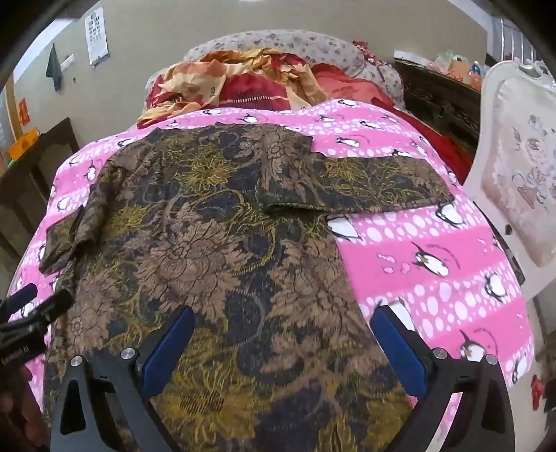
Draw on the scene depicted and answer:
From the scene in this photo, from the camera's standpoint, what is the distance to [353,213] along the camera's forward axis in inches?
11.30

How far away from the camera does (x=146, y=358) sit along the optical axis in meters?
0.062

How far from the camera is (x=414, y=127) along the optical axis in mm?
491

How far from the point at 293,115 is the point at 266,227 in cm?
39.2

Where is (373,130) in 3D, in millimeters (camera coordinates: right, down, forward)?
(202, -251, 385)

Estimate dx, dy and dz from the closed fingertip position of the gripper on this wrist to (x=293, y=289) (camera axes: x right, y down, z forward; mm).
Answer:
(11, 5, 73)

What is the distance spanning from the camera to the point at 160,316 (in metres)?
0.187

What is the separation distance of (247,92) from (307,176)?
0.639 metres

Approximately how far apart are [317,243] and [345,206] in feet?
0.257

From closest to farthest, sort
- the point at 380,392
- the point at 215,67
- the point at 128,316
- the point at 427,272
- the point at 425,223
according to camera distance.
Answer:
1. the point at 380,392
2. the point at 128,316
3. the point at 427,272
4. the point at 425,223
5. the point at 215,67

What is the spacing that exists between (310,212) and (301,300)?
12.2 centimetres

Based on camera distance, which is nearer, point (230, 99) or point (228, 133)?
point (228, 133)

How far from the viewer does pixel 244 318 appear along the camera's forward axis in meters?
0.192

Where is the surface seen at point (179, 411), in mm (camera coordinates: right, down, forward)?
(-85, 140, 125)

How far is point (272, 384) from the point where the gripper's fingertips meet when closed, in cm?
8.2

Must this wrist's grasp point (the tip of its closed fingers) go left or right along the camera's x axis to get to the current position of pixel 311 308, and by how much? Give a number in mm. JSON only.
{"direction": "right", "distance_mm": 28}

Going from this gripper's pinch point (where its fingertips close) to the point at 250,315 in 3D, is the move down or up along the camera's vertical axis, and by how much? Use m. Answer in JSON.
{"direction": "down", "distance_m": 0.029}

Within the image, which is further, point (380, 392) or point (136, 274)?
point (136, 274)

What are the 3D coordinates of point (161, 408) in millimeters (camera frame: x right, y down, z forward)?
(-103, 141, 123)

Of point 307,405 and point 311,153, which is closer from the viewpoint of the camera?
point 307,405

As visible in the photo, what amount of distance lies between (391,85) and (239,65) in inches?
30.07

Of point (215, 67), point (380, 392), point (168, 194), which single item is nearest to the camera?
point (380, 392)

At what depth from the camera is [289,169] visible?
0.282m

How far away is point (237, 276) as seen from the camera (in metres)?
0.221

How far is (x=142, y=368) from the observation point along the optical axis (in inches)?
2.22

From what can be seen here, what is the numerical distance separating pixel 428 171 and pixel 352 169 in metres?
0.146

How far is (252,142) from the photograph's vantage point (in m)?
0.343
